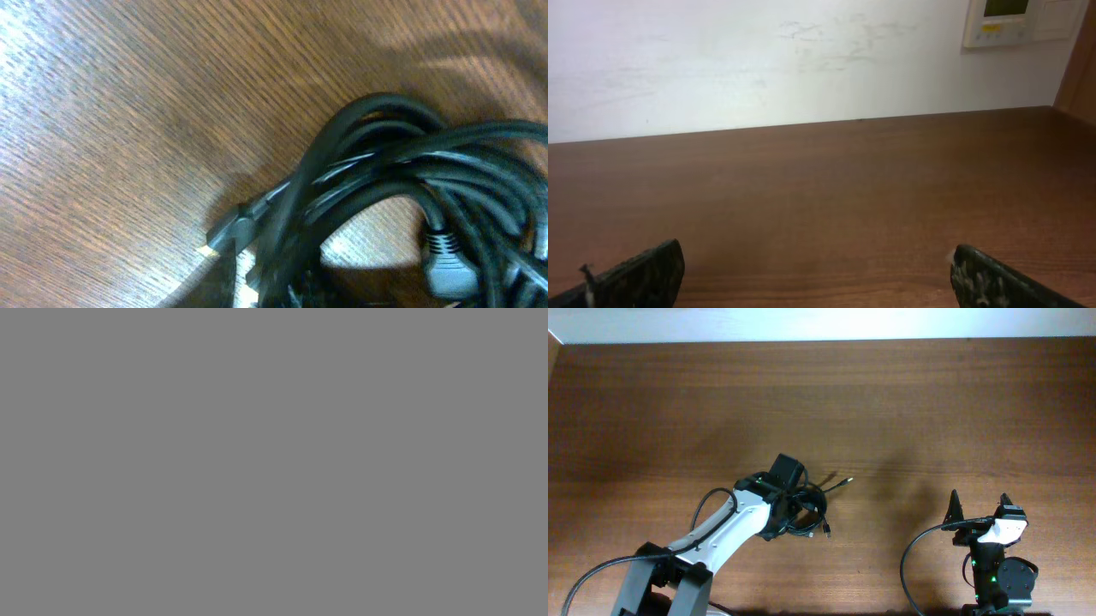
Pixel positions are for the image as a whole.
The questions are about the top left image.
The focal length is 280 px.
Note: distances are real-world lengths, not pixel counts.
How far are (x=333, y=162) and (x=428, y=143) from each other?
32 mm

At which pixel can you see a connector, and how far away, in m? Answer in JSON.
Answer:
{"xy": [228, 231], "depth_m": 0.108}

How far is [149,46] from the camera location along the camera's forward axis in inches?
3.49

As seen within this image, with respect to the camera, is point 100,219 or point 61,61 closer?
point 61,61

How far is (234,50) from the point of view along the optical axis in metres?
0.091

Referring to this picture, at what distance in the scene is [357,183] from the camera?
0.320ft

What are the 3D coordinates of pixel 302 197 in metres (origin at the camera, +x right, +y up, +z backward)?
(0.009, -0.015, -0.095)

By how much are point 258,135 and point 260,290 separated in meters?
0.059

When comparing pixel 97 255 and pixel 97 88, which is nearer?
pixel 97 88

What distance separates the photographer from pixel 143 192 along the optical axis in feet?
0.351

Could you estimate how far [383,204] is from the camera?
4.45 inches

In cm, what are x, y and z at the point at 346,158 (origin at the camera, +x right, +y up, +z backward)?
(2.5, -0.1, -9.7)

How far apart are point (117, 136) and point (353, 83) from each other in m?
0.086

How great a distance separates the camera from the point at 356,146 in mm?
98

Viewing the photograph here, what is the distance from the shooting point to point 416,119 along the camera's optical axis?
0.316 ft

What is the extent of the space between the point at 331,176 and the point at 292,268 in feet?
0.115

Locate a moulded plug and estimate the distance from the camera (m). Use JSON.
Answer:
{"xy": [446, 265], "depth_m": 0.116}

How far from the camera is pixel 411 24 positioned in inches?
3.57
